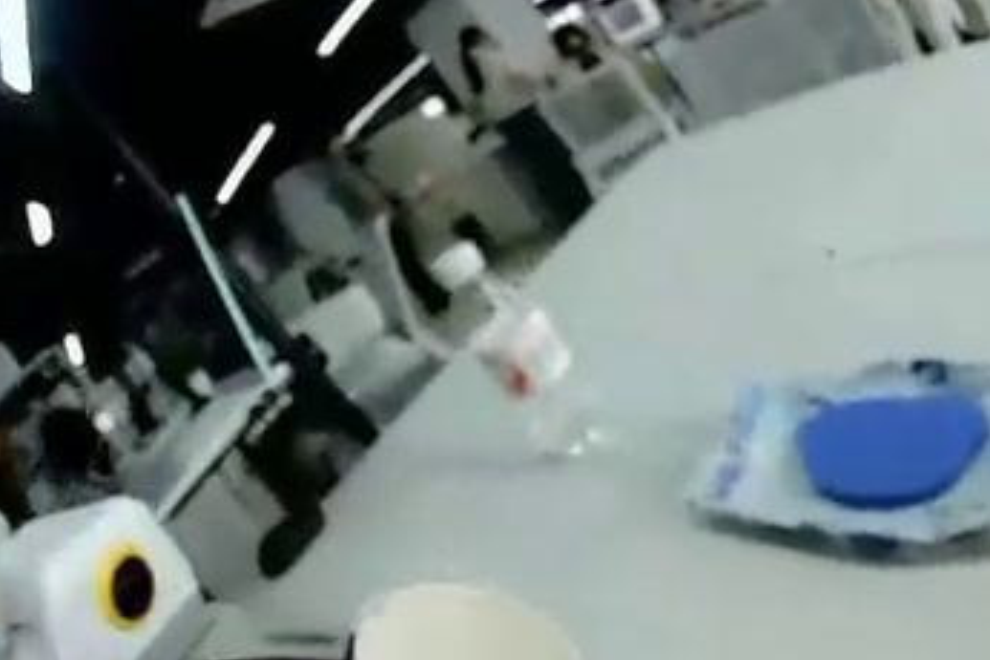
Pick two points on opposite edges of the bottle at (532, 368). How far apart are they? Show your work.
True size ≈ 17.6 cm
Opposite edges: (454, 249), (585, 448)
Apparent size = √((585 − 454)² + (448 − 249)²) = 238 px
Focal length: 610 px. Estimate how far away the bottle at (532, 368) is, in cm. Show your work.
Distance = focal length × true size ÷ apparent size = 610 × 17.6 ÷ 238 = 45.1 cm
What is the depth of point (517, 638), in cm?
16.8
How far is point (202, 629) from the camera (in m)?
0.203
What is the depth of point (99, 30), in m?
2.379
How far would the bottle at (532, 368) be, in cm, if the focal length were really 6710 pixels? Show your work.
Distance = focal length × true size ÷ apparent size = 6710 × 17.6 ÷ 238 = 496.2 cm
